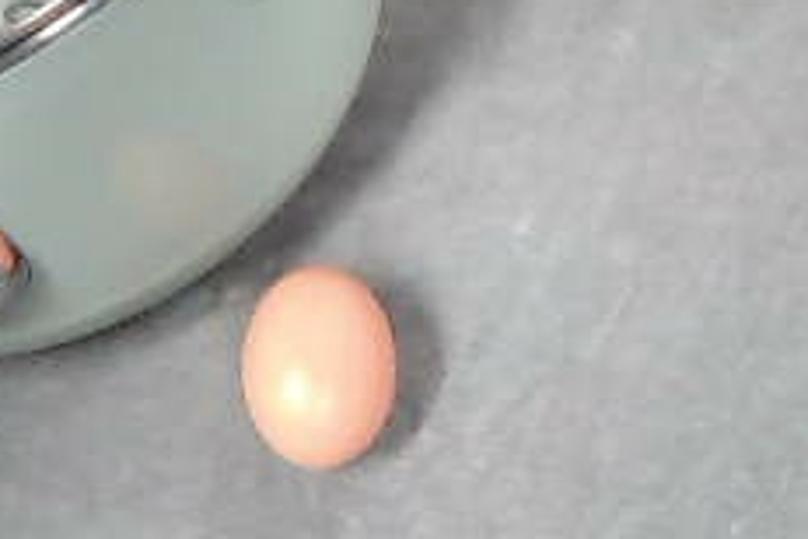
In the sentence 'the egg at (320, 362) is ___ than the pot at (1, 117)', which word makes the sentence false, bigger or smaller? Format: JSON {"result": "bigger"}
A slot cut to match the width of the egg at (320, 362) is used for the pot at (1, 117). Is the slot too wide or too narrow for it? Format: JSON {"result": "too narrow"}
